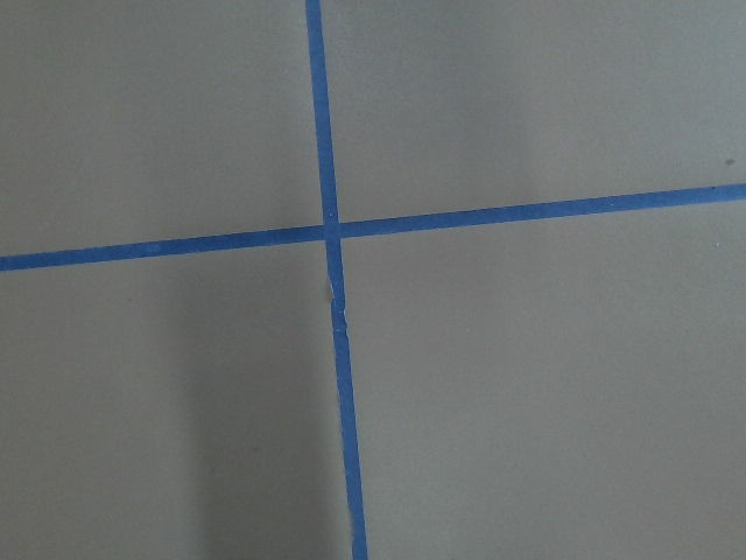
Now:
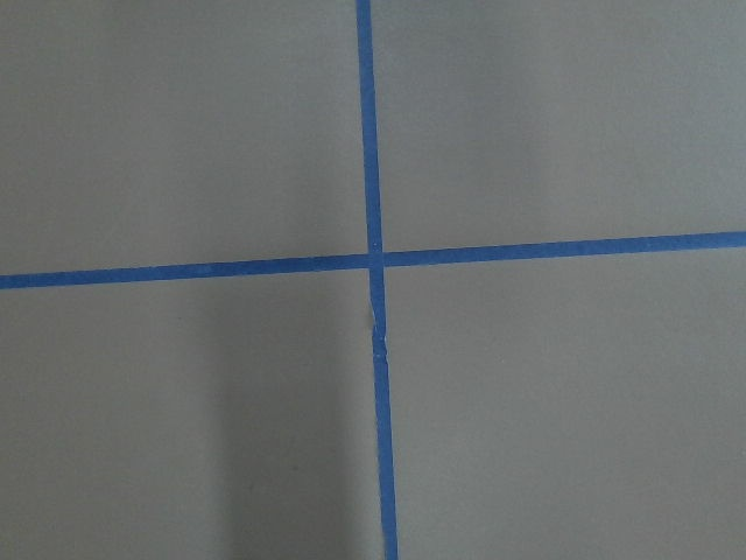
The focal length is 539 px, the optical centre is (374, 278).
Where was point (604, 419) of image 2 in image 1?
[572, 386]
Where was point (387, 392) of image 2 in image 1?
[349, 368]
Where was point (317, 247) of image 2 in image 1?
[270, 220]
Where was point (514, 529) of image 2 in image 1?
[484, 502]
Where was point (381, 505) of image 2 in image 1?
[347, 485]
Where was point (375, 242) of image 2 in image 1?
[331, 212]
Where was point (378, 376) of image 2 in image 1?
[339, 351]
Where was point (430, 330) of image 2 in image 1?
[391, 302]
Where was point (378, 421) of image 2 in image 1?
[340, 398]
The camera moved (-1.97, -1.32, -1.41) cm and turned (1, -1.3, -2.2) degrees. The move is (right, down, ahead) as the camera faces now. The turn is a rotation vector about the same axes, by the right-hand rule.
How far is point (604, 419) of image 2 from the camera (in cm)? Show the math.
Match in image 1: (572, 386)
Lens distortion: small
With the camera's turn undone = (572, 386) rotated by (-1, 1.3, 2.2) degrees = (582, 405)
Parallax in x = 582 − 604 = -22 px
Pixels from centre = 582 − 374 = 208 px
Depth = (focal length × move right − pixels from centre × move ahead) / parallax = (539 × (-1.97) − 208 × (-1.41)) / (-22) = (-1061.83 − (-293.28)) / (-22) = -768.55 / (-22) = 34.9 cm
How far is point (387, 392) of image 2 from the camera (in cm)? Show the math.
Match in image 1: (349, 368)
Lens distortion: small
With the camera's turn undone = (349, 368) rotated by (-1, 1.3, 2.2) degrees = (358, 377)
Parallax in x = 358 − 387 = -29 px
Pixels from centre = 358 − 374 = -16 px
Depth = (focal length × move right − pixels from centre × move ahead) / parallax = (539 × (-1.97) − (-16) × (-1.41)) / (-29) = (-1061.83 − 22.56) / (-29) = -1084.39 / (-29) = 37.4 cm
